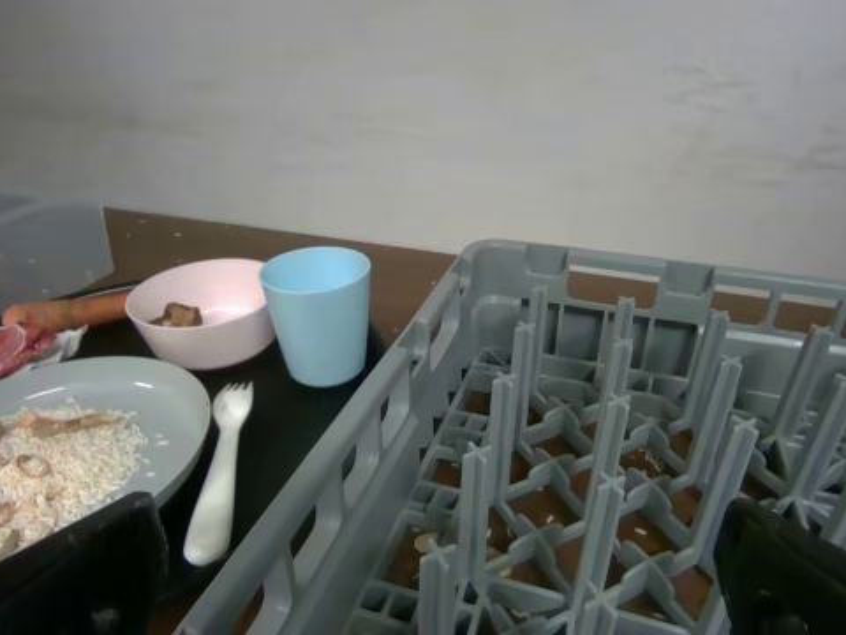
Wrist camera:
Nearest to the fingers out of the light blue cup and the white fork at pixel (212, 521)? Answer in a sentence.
When the light blue cup and the white fork are compared by distance to the fingertips, the closer is the white fork.
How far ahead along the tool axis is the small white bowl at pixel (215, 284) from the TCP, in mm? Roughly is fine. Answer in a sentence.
Depth-wise, along the approach, the small white bowl lies in front of the fingers by 390 millimetres.
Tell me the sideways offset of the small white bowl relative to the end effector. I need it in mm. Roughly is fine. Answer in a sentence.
Compared with the fingertips, the small white bowl sits off to the side by 191 millimetres left.
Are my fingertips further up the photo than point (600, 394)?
No.
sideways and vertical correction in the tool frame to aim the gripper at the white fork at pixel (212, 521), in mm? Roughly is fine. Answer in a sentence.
In the gripper's frame, pointing the fingers straight at the white fork at pixel (212, 521) calls for a shift of 118 millimetres left and 154 millimetres down.
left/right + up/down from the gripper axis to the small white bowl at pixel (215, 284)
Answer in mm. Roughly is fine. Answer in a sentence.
The sideways and vertical offset from the gripper's axis to the small white bowl at pixel (215, 284) is 191 millimetres left and 110 millimetres down.
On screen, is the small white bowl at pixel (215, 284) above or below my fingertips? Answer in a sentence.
In the picture, the small white bowl at pixel (215, 284) is above the fingertips.
